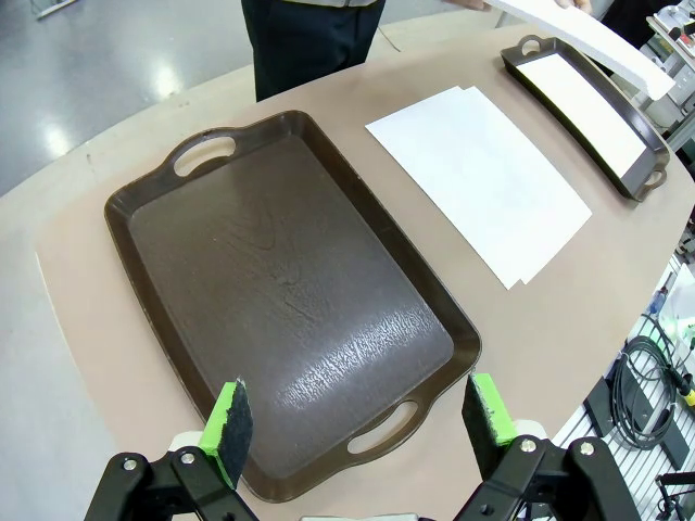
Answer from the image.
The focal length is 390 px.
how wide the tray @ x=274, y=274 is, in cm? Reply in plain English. In reality, the tray @ x=274, y=274 is 28.9 cm wide.
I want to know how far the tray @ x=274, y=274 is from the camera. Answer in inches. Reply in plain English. The z-distance from the camera to the tray @ x=274, y=274 is 16.9 in.
